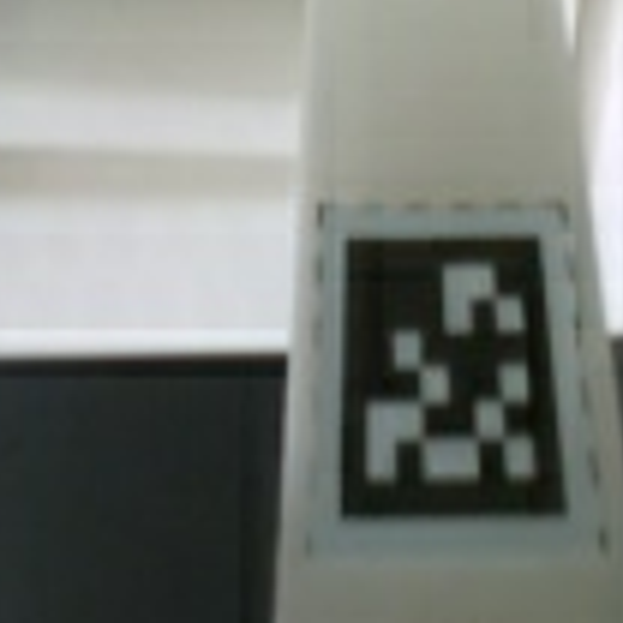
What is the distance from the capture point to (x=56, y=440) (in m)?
0.23

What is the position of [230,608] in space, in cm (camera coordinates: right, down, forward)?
(-2.1, 4.3, 24.8)

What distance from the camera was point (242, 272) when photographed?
16.9 cm

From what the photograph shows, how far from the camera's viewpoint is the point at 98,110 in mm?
159

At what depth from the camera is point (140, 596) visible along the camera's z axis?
24.6cm

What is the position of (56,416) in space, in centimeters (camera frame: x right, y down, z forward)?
(-5.7, 1.3, 22.1)

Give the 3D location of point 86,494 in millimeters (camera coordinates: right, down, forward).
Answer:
(-53, 24, 231)

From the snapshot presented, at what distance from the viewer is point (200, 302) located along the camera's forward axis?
0.17m

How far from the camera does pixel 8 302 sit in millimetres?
172

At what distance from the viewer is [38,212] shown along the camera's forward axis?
0.17 m

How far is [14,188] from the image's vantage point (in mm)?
165

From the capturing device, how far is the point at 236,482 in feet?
0.76
